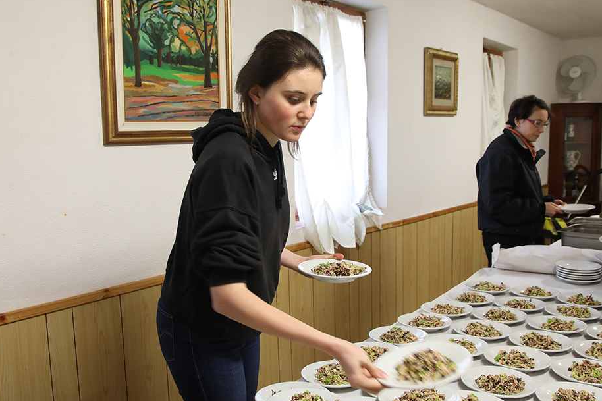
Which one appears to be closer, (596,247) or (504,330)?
(504,330)

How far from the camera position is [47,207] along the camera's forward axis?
1.80 m

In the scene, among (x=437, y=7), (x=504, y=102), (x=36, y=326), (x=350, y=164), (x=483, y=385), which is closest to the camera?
(x=483, y=385)

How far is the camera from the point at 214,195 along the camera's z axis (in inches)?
45.6

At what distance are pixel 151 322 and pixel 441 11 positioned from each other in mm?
3285

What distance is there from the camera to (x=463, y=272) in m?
4.83

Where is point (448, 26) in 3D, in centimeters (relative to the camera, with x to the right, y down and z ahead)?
(114, -135, 433)

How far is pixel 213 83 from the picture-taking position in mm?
2337

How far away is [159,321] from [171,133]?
37.9 inches

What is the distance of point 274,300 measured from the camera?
8.92ft

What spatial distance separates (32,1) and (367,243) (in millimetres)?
2380

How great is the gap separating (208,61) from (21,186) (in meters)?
0.93

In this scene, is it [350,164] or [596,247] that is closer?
[596,247]

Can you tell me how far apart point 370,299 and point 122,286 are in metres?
1.95

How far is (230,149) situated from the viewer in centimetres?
121

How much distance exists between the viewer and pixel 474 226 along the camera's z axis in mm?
4996

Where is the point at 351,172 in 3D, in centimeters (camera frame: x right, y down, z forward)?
(31, -17, 338)

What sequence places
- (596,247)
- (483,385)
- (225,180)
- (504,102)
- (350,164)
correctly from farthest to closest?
1. (504,102)
2. (350,164)
3. (596,247)
4. (483,385)
5. (225,180)

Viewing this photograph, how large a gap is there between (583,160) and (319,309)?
4.93 metres

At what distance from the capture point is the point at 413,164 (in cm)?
402

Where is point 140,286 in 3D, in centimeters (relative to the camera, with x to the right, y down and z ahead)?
(-62, 33, 209)

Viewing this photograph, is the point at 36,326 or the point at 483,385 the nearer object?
the point at 483,385

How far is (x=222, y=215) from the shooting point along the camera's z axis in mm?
1135
